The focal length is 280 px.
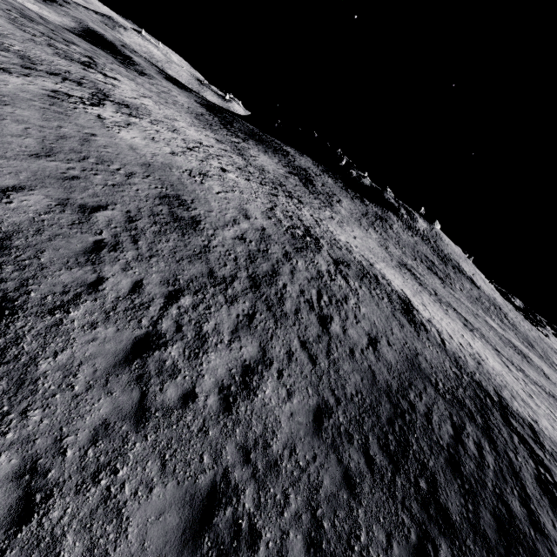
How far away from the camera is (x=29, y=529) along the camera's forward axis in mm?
4469

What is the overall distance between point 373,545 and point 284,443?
3.05m

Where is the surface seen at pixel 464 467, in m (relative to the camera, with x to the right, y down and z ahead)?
(6.84, 6.97, 10.26)

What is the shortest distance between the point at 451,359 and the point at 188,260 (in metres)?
17.1

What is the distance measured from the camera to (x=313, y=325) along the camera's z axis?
12.6 meters

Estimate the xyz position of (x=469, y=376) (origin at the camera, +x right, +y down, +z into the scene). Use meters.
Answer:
(11.66, 5.98, 17.00)

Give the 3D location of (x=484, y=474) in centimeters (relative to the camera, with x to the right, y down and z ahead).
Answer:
(775, 739, 1048)

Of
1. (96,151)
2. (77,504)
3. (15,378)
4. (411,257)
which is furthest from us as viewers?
(411,257)

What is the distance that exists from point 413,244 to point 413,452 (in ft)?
209

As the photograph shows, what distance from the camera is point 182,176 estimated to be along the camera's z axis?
56.8 feet

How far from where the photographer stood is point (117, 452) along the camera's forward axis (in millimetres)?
5730

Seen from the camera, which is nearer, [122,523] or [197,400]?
[122,523]

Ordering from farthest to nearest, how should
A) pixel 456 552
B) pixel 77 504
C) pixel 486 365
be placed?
pixel 486 365, pixel 456 552, pixel 77 504

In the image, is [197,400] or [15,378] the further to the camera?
[197,400]

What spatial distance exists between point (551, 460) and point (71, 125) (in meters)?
29.2

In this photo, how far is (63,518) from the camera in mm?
4730

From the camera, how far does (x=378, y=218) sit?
6631cm

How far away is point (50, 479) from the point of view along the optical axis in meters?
4.99

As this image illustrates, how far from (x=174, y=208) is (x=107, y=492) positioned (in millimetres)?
11568

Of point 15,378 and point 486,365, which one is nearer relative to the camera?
point 15,378

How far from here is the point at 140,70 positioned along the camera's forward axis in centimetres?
5747

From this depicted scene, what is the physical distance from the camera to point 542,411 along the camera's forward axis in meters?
19.5

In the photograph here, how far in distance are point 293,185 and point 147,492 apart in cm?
4393
